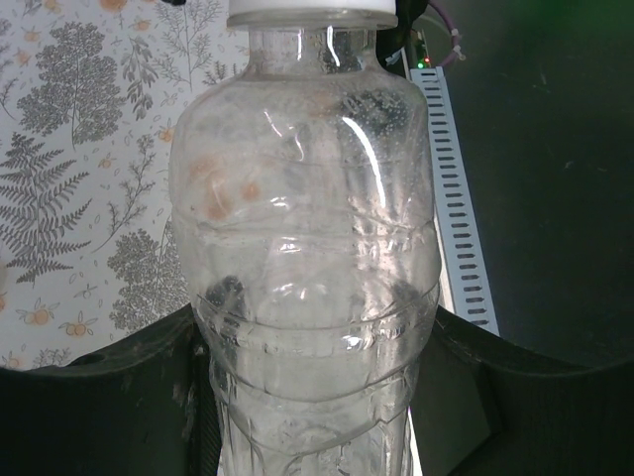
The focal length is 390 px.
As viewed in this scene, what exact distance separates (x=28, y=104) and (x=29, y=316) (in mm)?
222

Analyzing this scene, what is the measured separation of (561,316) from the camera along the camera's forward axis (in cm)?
38.5

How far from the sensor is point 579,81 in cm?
46.9

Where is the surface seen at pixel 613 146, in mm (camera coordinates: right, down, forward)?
(349, -108, 447)

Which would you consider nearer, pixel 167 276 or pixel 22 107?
pixel 167 276

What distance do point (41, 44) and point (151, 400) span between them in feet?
1.648

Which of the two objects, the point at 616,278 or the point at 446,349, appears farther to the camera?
the point at 616,278

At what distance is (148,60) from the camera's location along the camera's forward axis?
42.7 cm

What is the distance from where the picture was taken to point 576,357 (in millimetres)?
374

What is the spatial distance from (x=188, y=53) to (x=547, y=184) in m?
0.426

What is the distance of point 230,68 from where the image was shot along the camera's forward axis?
433 mm

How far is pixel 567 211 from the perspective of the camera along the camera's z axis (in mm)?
418

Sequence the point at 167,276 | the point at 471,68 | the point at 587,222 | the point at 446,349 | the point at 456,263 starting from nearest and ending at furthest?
1. the point at 446,349
2. the point at 167,276
3. the point at 456,263
4. the point at 587,222
5. the point at 471,68

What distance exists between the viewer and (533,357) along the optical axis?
74 mm

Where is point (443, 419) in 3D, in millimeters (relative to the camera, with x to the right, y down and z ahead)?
(30, 42, 88)

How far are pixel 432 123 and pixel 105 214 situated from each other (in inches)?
14.05

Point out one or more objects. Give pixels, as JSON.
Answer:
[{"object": "clear bottle", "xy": [307, 227]}]

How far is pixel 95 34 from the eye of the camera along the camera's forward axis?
43.1 centimetres
